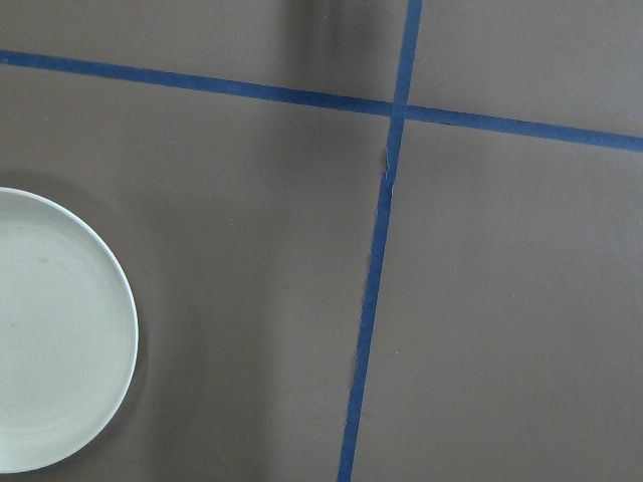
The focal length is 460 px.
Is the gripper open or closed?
The gripper can't be seen in this photo, so I can't tell.

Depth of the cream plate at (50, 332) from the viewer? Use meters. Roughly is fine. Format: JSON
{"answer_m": 0.35}

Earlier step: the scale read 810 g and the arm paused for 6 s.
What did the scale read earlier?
The scale read 810 g.

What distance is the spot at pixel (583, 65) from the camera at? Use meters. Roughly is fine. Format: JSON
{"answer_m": 0.33}

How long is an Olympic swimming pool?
An Olympic swimming pool is 50 metres long.

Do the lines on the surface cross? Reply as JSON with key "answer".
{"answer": "yes"}

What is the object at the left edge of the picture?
A round white plate

